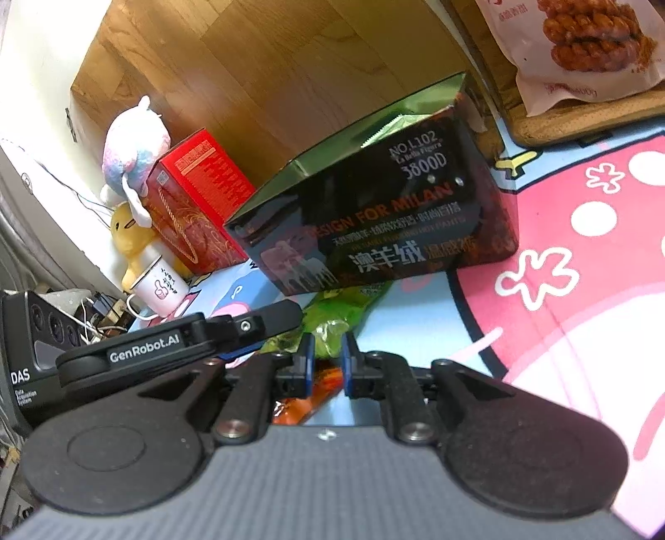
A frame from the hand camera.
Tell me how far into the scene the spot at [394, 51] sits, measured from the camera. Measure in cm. Its depth is about 29.2 cm.
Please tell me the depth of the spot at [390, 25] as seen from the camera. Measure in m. Close to 0.265 m.
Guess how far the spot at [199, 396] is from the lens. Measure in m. Roughly 0.067 m from the viewpoint.
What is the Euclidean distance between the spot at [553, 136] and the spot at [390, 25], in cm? Around 21.8 cm.
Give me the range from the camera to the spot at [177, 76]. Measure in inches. The spot at [177, 76] sits about 15.5 in away.
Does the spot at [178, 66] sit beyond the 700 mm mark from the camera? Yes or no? No.
